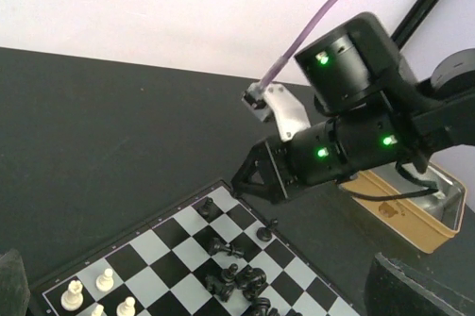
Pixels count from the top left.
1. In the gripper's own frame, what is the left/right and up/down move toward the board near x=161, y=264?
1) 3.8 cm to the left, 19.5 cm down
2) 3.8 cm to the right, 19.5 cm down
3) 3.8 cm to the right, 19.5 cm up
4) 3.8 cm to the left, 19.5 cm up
1
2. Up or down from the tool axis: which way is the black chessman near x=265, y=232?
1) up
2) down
2
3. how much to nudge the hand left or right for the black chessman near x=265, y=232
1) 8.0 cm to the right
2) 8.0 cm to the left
1
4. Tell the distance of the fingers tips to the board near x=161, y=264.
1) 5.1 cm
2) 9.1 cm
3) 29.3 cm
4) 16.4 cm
3
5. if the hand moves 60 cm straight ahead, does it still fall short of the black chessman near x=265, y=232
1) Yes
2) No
2
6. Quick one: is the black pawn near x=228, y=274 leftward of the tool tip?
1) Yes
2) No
2
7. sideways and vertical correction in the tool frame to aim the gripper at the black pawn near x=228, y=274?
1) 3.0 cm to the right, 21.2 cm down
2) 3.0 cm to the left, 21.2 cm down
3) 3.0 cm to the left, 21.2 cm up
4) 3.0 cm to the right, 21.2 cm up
1
